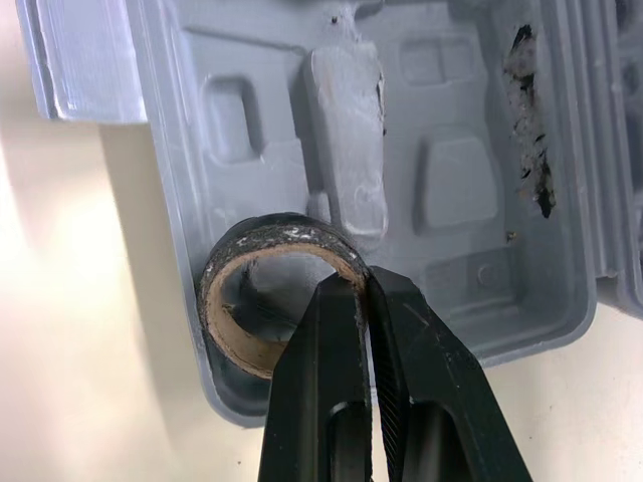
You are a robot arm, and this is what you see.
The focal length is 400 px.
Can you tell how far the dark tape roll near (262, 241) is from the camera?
roughly 9.0 cm
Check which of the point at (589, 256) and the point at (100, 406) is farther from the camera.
the point at (589, 256)
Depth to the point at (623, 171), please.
roughly 12.5 cm
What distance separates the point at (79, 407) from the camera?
roughly 10.4 cm
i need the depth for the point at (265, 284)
roughly 10.4 cm
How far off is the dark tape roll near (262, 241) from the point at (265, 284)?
roughly 1.8 cm
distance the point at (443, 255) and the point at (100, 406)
roughly 10.4 cm
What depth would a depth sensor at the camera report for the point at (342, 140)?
roughly 11.0 cm
